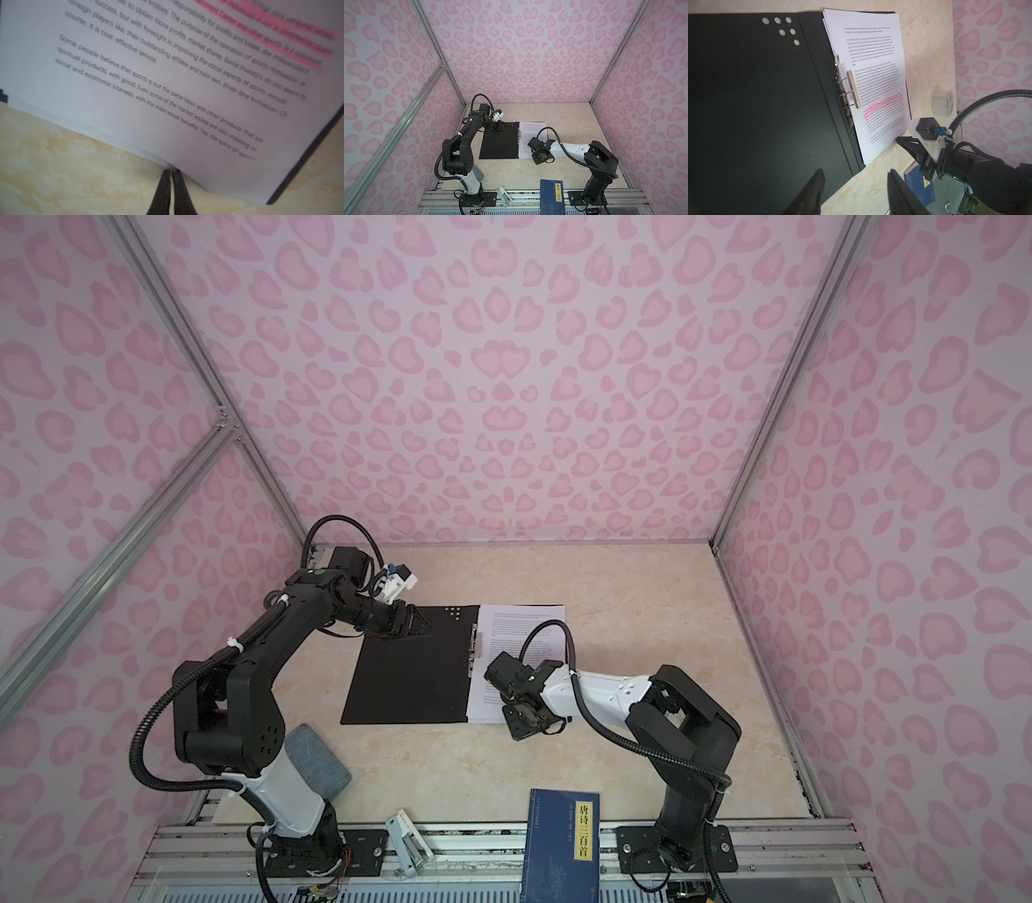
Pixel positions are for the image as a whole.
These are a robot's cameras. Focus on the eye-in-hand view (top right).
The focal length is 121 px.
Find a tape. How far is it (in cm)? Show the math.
Location: (943, 104)
Edges: (942, 116), (943, 91)
Span in the image = √((943 − 942)² + (116 − 91)²) = 25 px
Physical span ≈ 9.4 cm
Distance from the camera = focal length × physical span ÷ span in the image = 121 × 9.4 ÷ 25 = 45.5 cm
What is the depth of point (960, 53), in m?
0.607
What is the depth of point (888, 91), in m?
0.318
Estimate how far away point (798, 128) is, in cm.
19.8
